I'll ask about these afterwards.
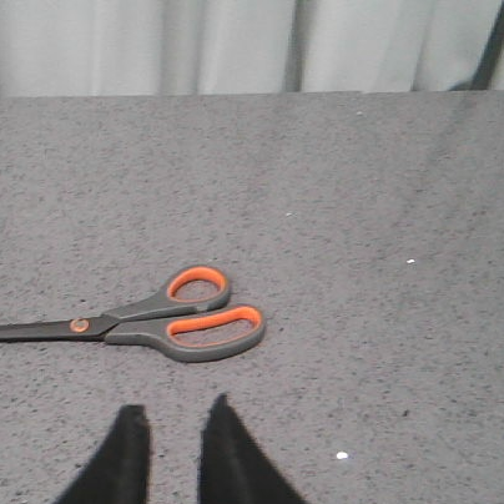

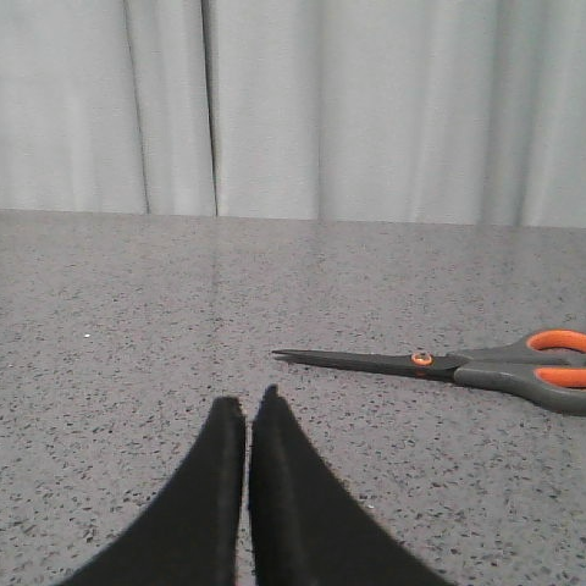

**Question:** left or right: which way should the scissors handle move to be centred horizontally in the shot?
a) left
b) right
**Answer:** a

